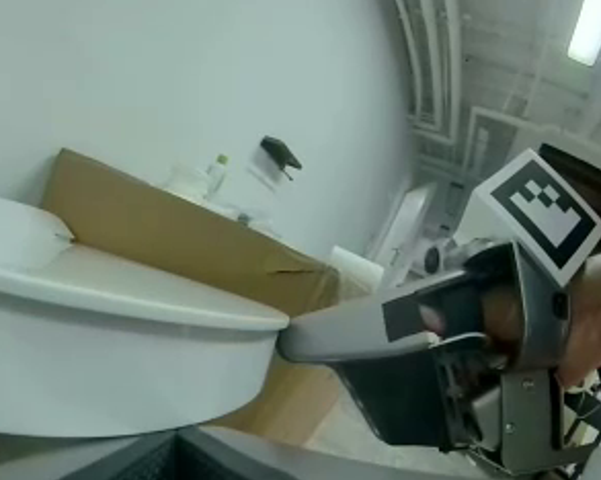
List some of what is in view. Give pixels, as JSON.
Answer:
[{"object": "lid", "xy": [1, 269]}]

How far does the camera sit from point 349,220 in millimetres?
2978

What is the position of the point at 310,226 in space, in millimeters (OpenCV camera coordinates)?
(75, -95, 2311)

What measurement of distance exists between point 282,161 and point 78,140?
996mm

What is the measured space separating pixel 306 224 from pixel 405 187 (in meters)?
2.595

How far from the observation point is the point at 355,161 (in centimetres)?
255.5

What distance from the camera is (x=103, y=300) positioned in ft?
0.227

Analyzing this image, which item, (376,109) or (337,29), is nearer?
(337,29)

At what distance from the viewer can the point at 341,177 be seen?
7.965ft

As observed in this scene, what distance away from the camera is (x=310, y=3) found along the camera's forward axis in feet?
4.621

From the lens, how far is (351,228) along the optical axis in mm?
3140

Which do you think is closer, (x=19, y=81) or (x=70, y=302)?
(x=70, y=302)

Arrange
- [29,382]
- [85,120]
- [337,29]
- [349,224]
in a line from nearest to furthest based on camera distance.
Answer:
[29,382]
[85,120]
[337,29]
[349,224]

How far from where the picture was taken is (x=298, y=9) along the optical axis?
4.419ft

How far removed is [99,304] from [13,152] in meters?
0.845

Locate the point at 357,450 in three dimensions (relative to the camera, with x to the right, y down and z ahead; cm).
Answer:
(32.4, 92.1, 130.2)

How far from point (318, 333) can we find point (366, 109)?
249.3 cm

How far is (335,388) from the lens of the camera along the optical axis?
532 millimetres
